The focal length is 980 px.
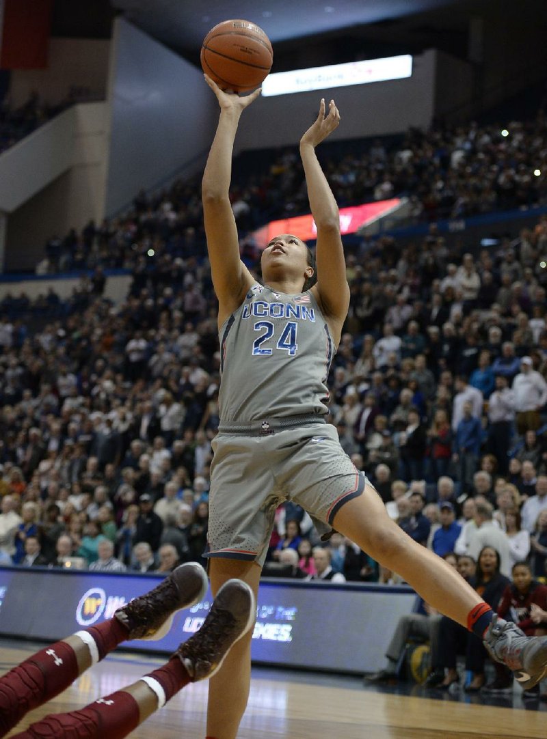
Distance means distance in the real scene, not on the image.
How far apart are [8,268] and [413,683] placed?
75.0 feet

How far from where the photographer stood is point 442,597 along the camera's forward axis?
3.54 meters

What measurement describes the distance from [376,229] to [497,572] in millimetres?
13150

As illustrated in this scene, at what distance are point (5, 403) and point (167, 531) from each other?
30.8ft

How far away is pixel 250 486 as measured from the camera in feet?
12.9

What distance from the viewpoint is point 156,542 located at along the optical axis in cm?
1306

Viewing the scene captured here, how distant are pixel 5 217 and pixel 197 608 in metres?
21.7

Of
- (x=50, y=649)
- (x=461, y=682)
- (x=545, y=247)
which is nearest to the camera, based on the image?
(x=50, y=649)

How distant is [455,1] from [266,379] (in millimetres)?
24696

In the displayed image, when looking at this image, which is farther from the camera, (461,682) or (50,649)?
(461,682)

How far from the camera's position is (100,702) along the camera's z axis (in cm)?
280

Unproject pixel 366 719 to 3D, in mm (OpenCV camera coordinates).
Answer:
(575, 2176, 6098)

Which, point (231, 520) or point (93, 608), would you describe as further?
point (93, 608)

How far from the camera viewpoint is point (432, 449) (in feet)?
42.3

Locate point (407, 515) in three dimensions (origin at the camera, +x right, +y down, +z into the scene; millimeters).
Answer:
(1472, 1599, 10758)

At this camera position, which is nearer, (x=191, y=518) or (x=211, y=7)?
(x=191, y=518)

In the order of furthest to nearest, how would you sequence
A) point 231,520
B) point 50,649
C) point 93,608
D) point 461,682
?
point 93,608 → point 461,682 → point 231,520 → point 50,649

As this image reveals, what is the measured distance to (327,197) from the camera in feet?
14.1

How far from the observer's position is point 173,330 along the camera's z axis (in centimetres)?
1961

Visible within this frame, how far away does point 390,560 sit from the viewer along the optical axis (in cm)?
363

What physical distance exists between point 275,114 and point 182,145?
3102mm

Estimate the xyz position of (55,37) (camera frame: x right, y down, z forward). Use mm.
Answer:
(-7132, -10872, 32156)

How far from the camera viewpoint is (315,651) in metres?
9.42
